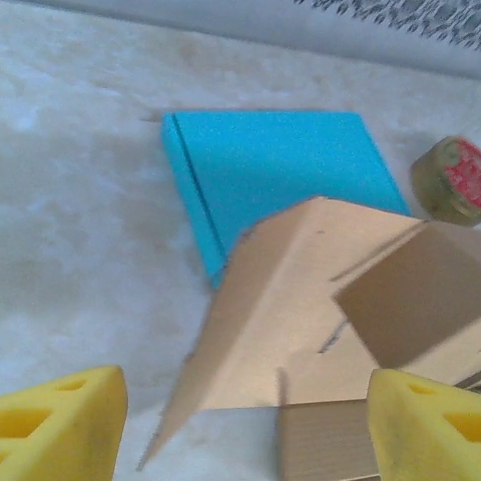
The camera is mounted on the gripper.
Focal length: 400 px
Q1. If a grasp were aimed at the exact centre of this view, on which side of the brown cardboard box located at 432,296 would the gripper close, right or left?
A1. left

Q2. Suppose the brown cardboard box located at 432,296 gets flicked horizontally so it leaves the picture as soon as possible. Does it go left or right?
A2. right

